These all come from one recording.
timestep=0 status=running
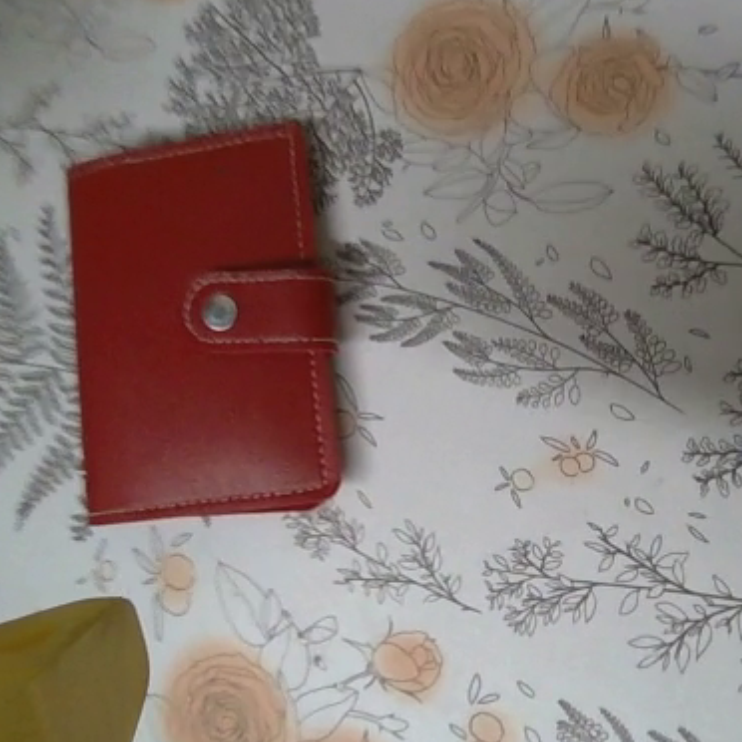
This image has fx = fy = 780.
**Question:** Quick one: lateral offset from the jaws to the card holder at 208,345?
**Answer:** Left 2.5 in.

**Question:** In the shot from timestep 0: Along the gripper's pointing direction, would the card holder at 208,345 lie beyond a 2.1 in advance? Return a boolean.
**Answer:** True

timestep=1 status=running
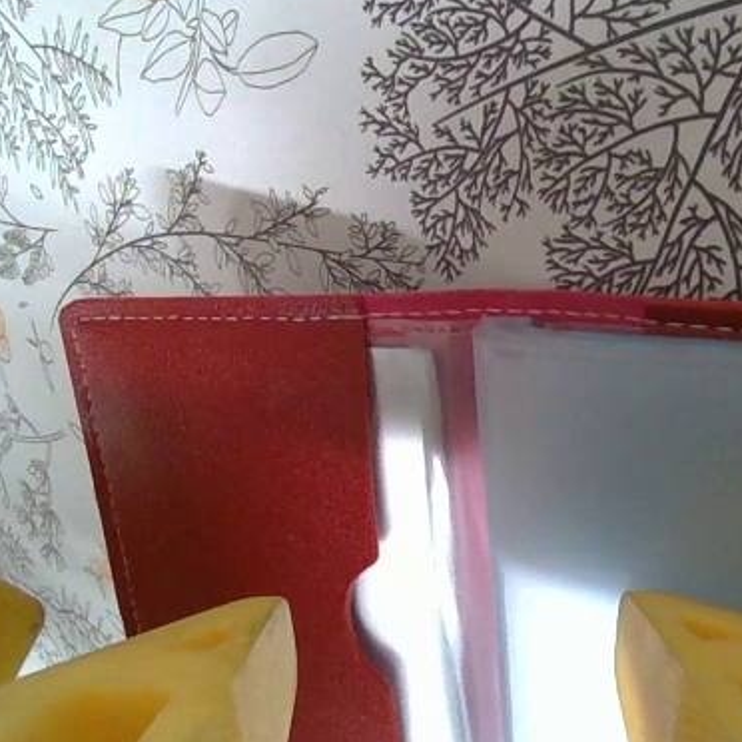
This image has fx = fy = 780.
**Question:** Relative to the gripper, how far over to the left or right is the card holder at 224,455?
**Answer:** Left 1.5 in.

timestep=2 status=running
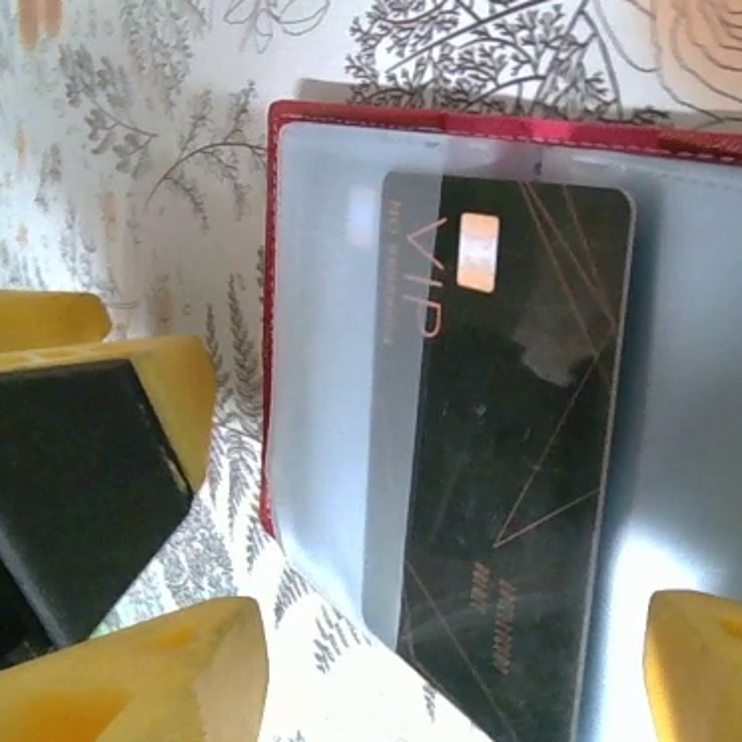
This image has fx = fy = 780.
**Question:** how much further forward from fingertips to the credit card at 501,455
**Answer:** 1.3 in.

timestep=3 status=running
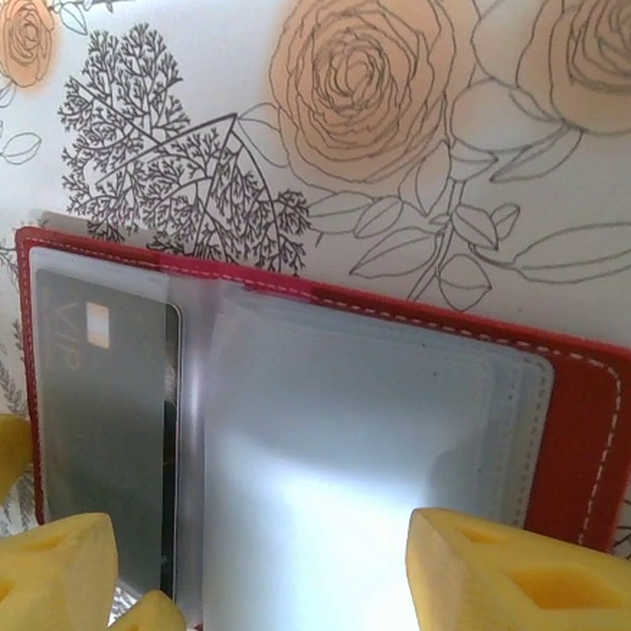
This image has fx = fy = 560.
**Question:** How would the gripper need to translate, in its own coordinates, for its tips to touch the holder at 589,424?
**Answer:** Right 2.0 in, up 0.8 in and forward 0.1 in.

